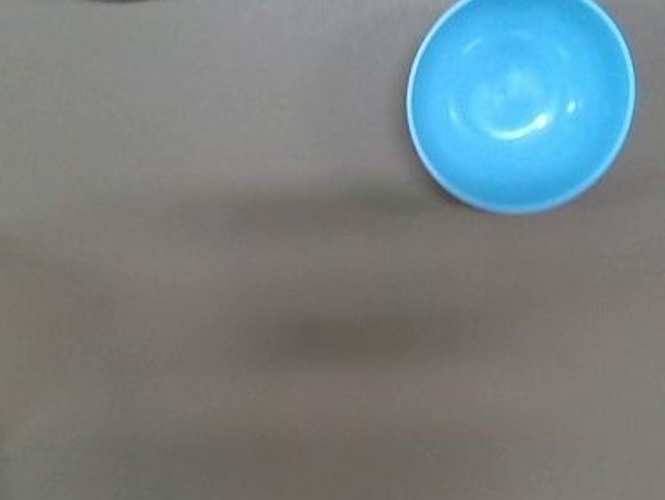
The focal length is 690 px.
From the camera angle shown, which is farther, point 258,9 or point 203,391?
point 203,391

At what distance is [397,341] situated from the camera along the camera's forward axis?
0.498 metres

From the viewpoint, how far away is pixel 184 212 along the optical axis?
482mm

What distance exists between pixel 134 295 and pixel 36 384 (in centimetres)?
10.9

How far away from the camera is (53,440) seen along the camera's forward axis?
0.538 m

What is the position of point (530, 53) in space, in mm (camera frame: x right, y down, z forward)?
(125, -123, 426)

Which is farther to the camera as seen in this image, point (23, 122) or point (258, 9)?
point (23, 122)

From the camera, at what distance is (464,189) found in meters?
0.427

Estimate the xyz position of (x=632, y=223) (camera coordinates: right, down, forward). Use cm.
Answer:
(20.9, -1.8, 46.4)

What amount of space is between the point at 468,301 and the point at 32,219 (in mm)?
312

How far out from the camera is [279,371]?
0.510 m

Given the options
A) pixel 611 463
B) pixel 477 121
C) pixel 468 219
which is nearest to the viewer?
pixel 477 121

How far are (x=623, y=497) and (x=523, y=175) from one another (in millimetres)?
279

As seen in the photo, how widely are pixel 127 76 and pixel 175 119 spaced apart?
40 mm

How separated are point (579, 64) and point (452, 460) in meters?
0.302

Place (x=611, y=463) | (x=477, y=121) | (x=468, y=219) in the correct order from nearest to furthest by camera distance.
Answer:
1. (x=477, y=121)
2. (x=468, y=219)
3. (x=611, y=463)

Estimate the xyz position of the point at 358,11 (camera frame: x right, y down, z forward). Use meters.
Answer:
(0.017, -0.152, 0.440)

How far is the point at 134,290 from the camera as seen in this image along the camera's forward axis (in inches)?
19.67

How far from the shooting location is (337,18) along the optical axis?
17.39 inches

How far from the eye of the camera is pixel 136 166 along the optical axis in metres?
0.476

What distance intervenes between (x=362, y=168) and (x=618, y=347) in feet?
0.750

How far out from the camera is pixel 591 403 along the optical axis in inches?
19.72
